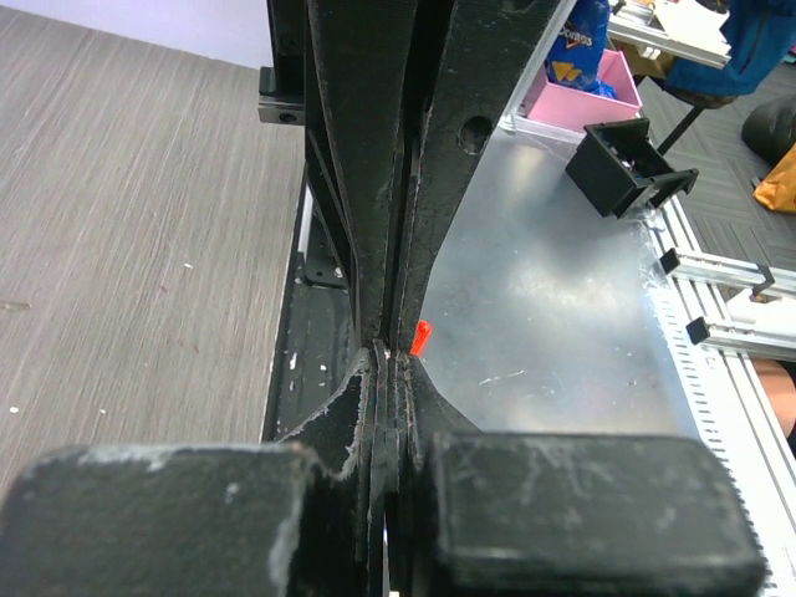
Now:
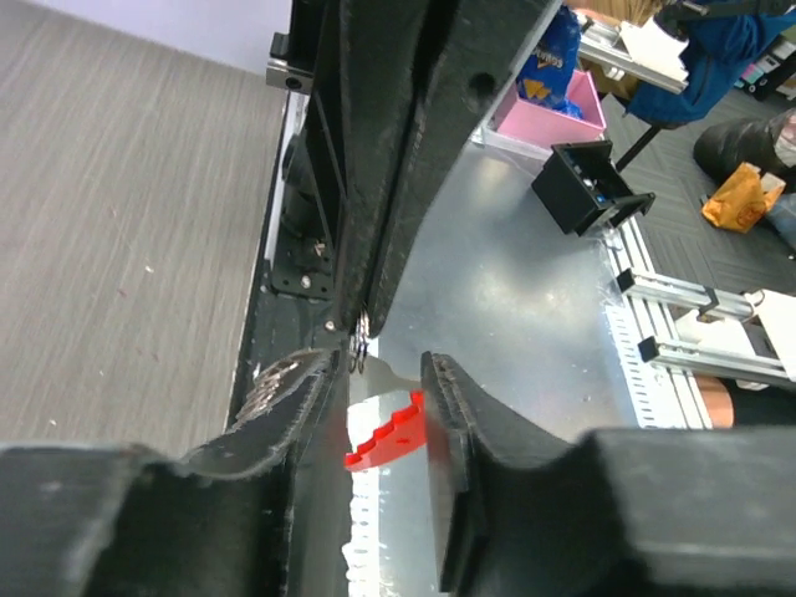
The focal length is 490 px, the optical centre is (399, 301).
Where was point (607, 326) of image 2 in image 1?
[652, 308]
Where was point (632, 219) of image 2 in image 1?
[674, 198]
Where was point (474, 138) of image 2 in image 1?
[504, 126]
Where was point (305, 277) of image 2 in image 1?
[338, 268]
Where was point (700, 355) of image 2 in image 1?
[756, 335]
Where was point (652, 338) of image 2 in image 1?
[701, 319]
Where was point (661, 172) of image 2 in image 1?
[706, 156]
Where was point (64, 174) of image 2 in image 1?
[107, 180]
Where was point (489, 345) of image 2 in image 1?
[527, 330]
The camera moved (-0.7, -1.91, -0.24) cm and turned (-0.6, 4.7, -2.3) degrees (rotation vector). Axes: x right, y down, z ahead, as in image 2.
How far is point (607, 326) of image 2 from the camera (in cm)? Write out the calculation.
In image 1: (652, 308)
Lens distortion: small
Corrected for the turn = (652, 308) rotated by (0.6, -4.7, 2.3) degrees = (603, 312)
Parallax in y = 312 - 326 = -14 px
Pixels from centre = 312 - 301 = 11 px
Depth = (focal length * move down - pixels from centre * move ahead) / parallax = (490 * (-1.91) - 11 * (-0.24)) / (-14) = (-935.9 - (-2.64)) / (-14) = -933.26 / (-14) = 66.7 cm
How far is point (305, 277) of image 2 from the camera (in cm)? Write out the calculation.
In image 1: (338, 268)
Lens distortion: small
Corrected for the turn = (338, 268) rotated by (0.6, -4.7, 2.3) degrees = (298, 259)
Parallax in y = 259 - 277 = -18 px
Pixels from centre = 259 - 301 = -42 px
Depth = (focal length * move down - pixels from centre * move ahead) / parallax = (490 * (-1.91) - (-42) * (-0.24)) / (-18) = (-935.9 - 10.08) / (-18) = -945.98 / (-18) = 52.6 cm
